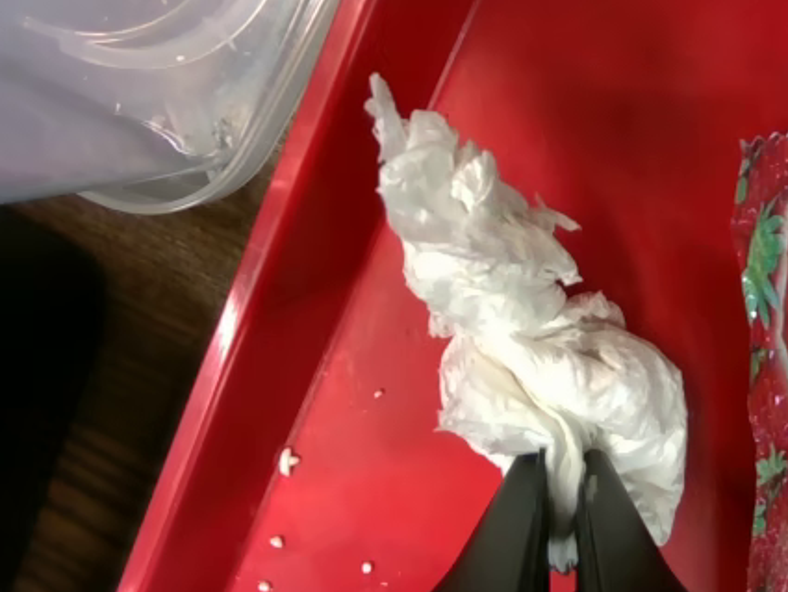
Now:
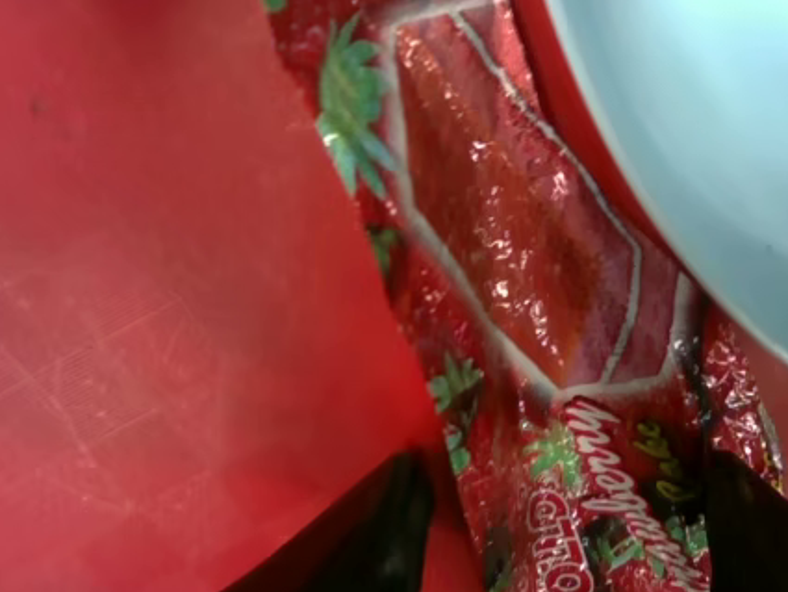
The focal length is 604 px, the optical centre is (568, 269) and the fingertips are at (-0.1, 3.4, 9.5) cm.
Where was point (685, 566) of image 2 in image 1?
out of view
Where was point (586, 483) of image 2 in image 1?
out of view
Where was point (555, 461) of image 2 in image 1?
out of view
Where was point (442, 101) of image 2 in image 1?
out of view
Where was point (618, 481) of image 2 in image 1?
out of view
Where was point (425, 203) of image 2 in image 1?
[787, 330]
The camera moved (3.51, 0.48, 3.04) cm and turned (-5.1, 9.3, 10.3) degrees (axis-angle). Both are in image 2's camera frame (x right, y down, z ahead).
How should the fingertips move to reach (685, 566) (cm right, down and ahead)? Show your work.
In image 1: out of view, so can't triangulate
Estimated depth ≈ 10.1 cm
Right of the camera = (x − centre x) × depth / focal length = (685 − 568) × 10.1 / 604 = 2.0 cm
Down from the camera = (y − centre y) × depth / focal length = (566 − 269) × 10.1 / 604 = 5.0 cm
From the fingertips = (right, down, depth) − fingertips = (2.0, 5.0, 10.1) − (-0.1, 3.4, 9.5) = (2.1, 1.6, 0.6) cm
If I closed now, would that point be between the fingertips? maybe
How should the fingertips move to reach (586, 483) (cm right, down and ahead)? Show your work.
In image 1: out of view, so can't triangulate
Estimated depth ≈ 9.7 cm
Right of the camera = (x − centre x) × depth / focal length = (586 − 568) × 9.7 / 604 = 0.3 cm
Down from the camera = (y − centre y) × depth / focal length = (483 − 269) × 9.7 / 604 = 3.4 cm
From the fingertips = (right, down, depth) − fingertips = (0.3, 3.4, 9.7) − (-0.1, 3.4, 9.5) = (0.4, 0.0, 0.2) cm
If I closed now, would that point be between the fingertips? yes
